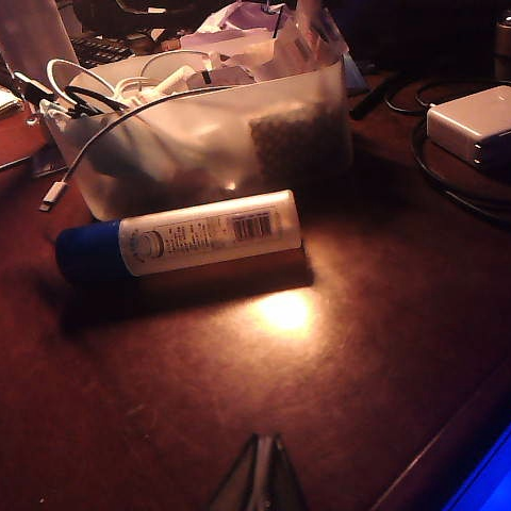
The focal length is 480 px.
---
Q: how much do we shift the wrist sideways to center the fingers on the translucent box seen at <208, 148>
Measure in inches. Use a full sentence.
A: With respect to the gripper tips, the lateral displacement of the translucent box seen at <208, 148> is 2.8 inches left.
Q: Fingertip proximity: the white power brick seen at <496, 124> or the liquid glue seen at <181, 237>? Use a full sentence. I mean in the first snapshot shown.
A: Among the white power brick seen at <496, 124> and the liquid glue seen at <181, 237>, the end effector's fingertips are closer to the liquid glue.
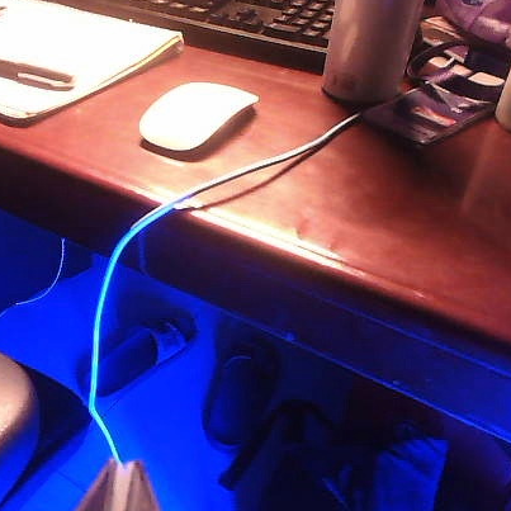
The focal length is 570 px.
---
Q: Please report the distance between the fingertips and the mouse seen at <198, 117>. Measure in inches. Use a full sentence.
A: The mouse seen at <198, 117> is located 13.9 inches from the end effector's fingertips.
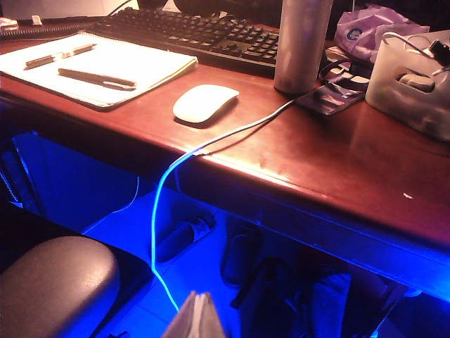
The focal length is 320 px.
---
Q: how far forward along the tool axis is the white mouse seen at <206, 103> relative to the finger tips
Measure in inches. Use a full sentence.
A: Along the tool axis, the white mouse seen at <206, 103> sits beyond the tool tip by 13.8 inches.
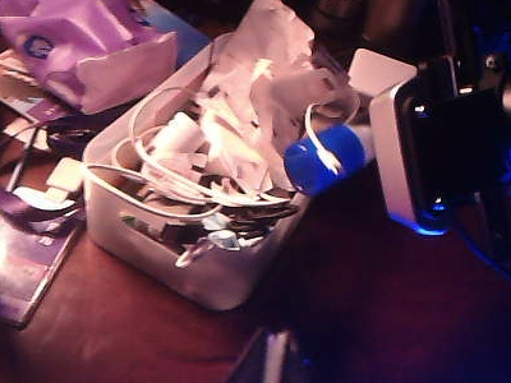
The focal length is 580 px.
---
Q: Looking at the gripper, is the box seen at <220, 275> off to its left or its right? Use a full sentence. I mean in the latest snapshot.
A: Horizontally, the box seen at <220, 275> is offset from the gripper to the left.
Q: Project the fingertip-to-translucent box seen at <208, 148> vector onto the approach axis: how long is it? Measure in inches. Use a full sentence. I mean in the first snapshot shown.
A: The translucent box seen at <208, 148> lies ahead of the gripper tips, along the gripper axis, by 11.0 inches.
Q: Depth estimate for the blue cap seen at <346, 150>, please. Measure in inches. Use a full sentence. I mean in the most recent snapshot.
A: The blue cap seen at <346, 150> appears at a camera distance of 14.5 inches.
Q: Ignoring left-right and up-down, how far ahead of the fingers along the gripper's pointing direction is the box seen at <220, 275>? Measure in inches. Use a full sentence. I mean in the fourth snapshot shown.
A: The approach-axis offset between the TCP and the box seen at <220, 275> is 9.3 inches.
